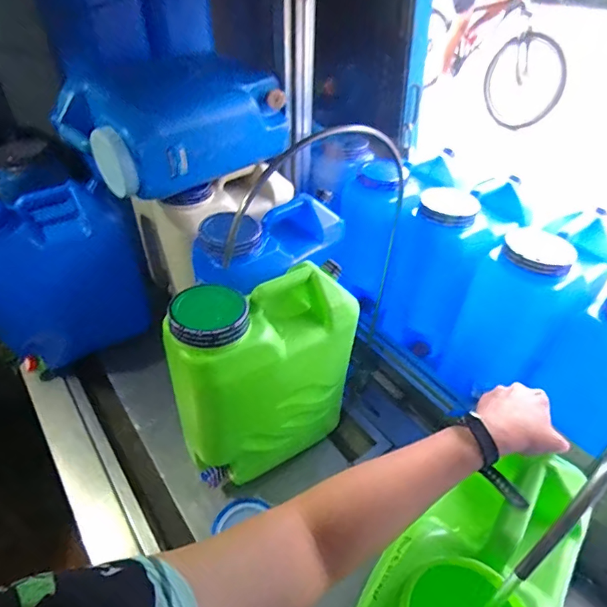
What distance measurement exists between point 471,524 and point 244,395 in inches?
14.11

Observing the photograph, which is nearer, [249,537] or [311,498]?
[249,537]

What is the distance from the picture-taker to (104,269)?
1.069m

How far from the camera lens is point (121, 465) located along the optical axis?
953 mm

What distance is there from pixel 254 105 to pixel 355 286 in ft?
1.807

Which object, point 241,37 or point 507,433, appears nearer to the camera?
point 507,433

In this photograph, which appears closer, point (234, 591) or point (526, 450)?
point (234, 591)

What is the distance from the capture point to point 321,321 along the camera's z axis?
74.8 cm

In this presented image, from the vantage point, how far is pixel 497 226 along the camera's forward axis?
97.6 cm

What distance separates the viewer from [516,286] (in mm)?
821

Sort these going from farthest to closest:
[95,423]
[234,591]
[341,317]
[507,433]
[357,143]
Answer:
[357,143], [95,423], [341,317], [507,433], [234,591]

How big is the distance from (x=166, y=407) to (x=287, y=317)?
0.448m

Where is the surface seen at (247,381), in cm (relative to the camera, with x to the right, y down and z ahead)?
(-8.7, 12.0, 67.5)

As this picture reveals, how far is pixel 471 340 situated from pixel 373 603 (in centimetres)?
62.5

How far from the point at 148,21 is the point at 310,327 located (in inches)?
31.66

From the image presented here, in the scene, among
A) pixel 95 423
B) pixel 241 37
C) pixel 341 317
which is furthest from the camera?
pixel 241 37

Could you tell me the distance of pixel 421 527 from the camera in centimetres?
48.1

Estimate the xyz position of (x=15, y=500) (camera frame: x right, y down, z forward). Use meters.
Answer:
(-0.620, 0.424, 0.940)

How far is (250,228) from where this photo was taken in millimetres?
857

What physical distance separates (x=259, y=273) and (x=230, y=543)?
0.560m

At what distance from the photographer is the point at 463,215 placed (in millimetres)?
886

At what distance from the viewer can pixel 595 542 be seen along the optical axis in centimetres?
67.9

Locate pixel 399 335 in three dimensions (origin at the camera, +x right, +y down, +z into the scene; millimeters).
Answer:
(247, 83, 1118)
